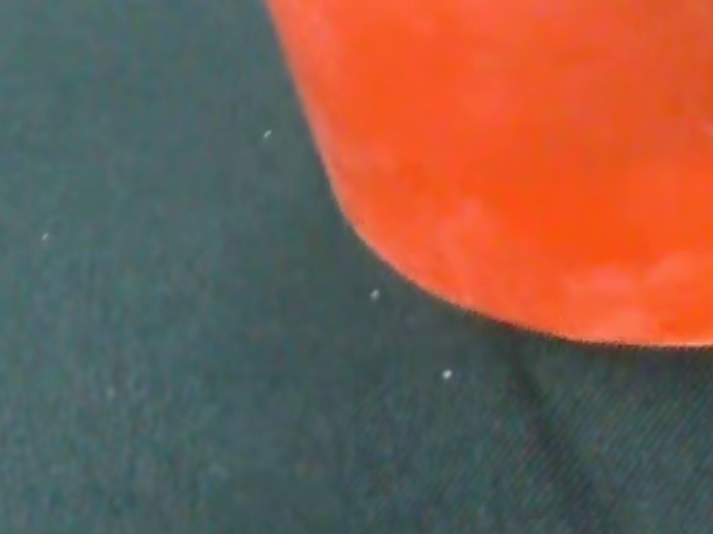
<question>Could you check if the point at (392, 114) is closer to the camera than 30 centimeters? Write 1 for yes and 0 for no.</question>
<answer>1</answer>
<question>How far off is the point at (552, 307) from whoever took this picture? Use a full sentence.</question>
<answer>The point at (552, 307) has a depth from the camera of 13.8 centimeters.</answer>
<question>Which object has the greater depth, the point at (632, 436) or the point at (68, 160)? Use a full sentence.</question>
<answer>Between the point at (632, 436) and the point at (68, 160), the more distant from the lens is the point at (68, 160).</answer>
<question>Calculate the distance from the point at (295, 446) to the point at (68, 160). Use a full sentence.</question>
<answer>The segment joining the point at (295, 446) and the point at (68, 160) has a length of 6.6 centimeters.</answer>
